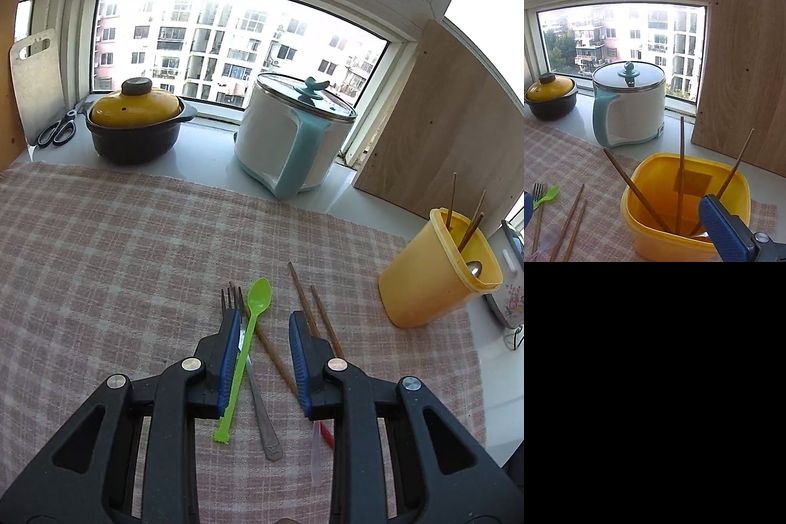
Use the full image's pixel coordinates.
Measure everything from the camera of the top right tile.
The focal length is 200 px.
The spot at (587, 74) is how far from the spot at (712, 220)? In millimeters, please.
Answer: 717 millimeters
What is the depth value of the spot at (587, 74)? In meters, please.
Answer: 0.702 meters
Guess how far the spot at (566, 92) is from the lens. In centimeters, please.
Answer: 51.9 centimeters
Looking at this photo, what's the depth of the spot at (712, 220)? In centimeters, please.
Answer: 9.7 centimeters
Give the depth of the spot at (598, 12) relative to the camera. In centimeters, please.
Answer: 53.4 centimeters
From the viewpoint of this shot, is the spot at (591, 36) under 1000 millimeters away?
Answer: yes
